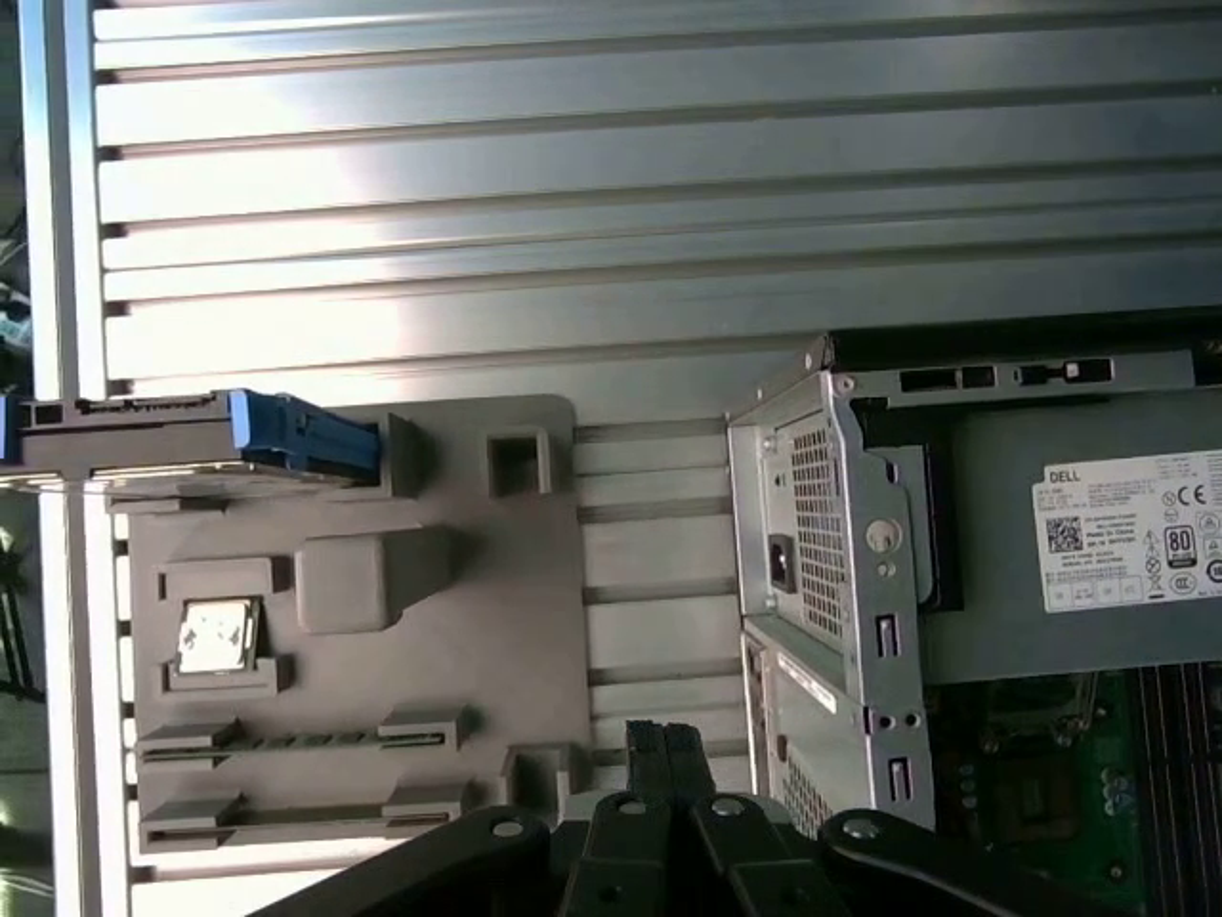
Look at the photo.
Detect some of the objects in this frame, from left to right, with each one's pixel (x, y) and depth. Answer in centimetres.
square CPU chip: [216, 635], 35.4 cm
gray power supply unit: [917, 511], 20.5 cm
green motherboard: [1039, 772], 35.3 cm

